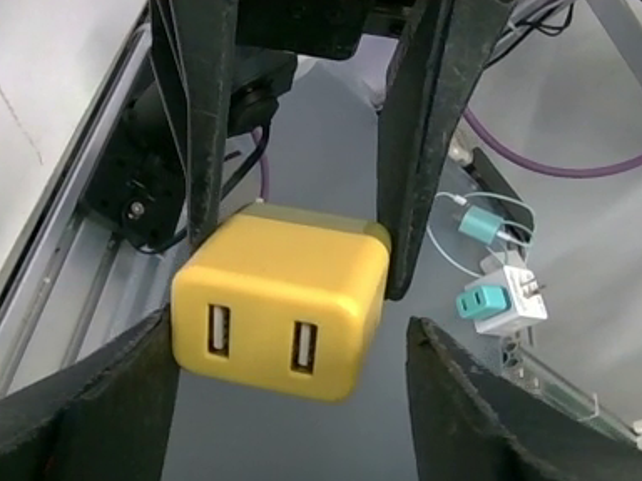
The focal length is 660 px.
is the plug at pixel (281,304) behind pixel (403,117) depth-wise No
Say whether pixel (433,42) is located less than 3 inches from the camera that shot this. No
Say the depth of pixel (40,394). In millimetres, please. 94 millimetres
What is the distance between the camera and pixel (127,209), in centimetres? 45.7 centimetres
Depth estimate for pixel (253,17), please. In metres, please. 0.186 metres
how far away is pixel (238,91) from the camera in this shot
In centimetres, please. 41.1 centimetres
